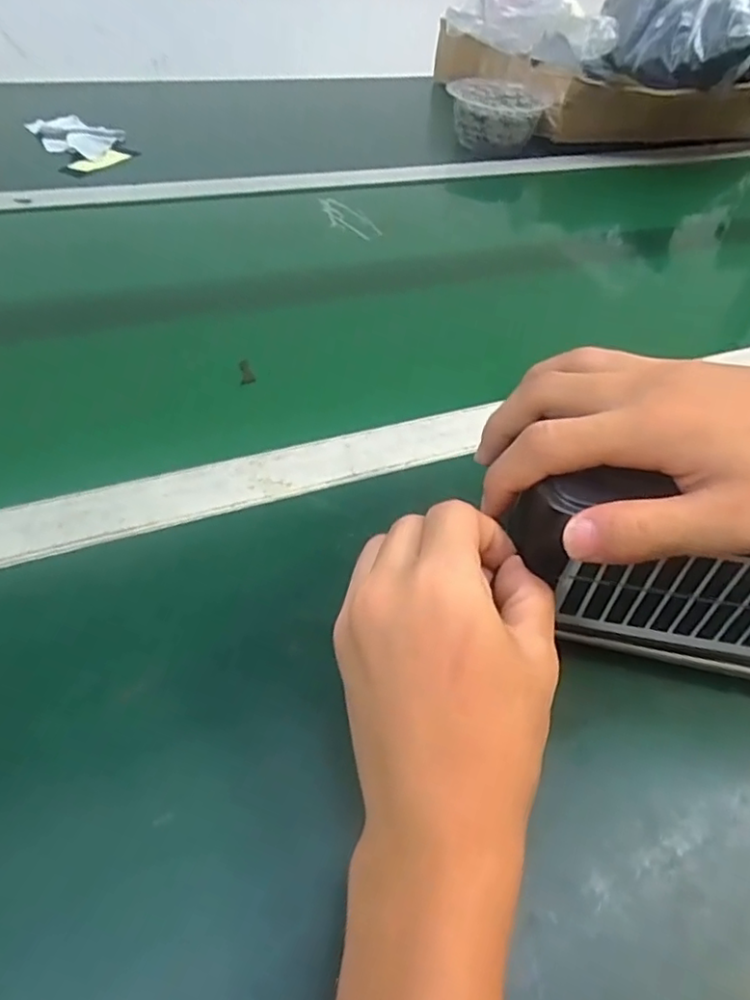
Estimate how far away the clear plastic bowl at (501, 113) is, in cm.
88.5
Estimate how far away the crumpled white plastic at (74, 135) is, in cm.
73.2
